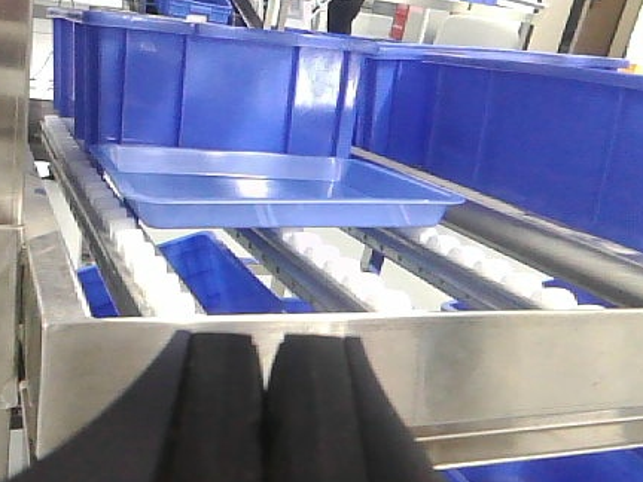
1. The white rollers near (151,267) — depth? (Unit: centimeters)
49.8 centimeters
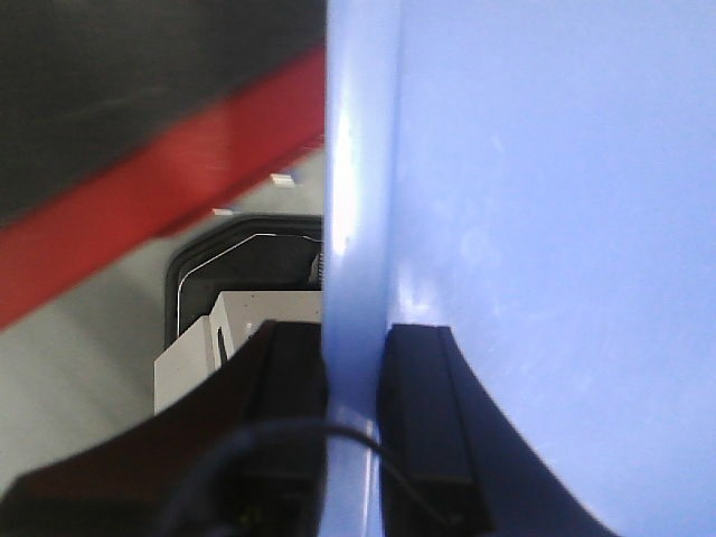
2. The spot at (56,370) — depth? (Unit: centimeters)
92.0 centimeters
